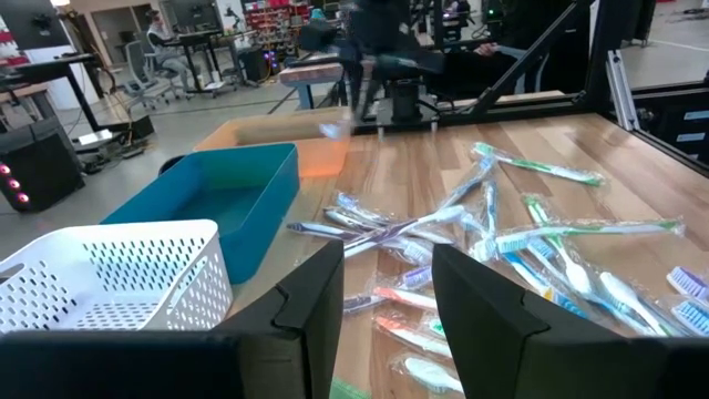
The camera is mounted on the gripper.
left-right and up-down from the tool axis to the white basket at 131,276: left by 24.7 cm / down by 14.4 cm
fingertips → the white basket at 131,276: 36.5 cm
